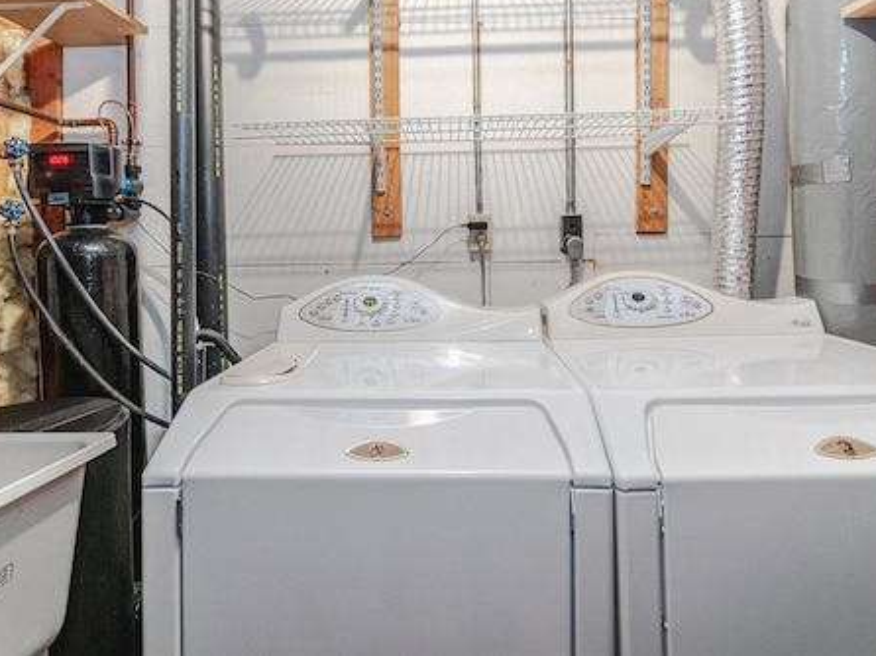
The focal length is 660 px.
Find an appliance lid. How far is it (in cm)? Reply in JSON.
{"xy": [383, 440], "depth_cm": 93.0}
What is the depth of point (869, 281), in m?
1.339
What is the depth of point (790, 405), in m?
0.961
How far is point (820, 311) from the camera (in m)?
1.378
